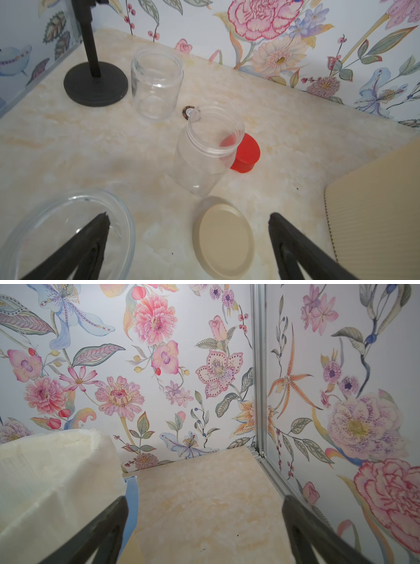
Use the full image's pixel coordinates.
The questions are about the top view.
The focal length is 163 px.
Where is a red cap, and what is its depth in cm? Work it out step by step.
Location: (245, 153)
Edges: (240, 173), (254, 139)
Span in the image = √((254 − 240)² + (173 − 139)²) = 37 px
Physical span ≈ 6.7 cm
Depth = focal length × physical span ÷ span in the image = 163 × 6.7 ÷ 37 = 29.5 cm
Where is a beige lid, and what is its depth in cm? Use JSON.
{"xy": [224, 238], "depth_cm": 21.2}
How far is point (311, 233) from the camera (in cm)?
26.7
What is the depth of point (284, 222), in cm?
8.4
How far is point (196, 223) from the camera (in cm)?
22.7
